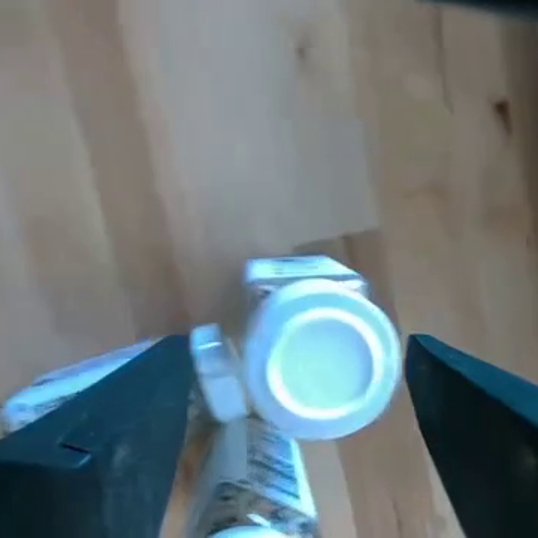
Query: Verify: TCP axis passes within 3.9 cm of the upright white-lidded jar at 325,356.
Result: yes
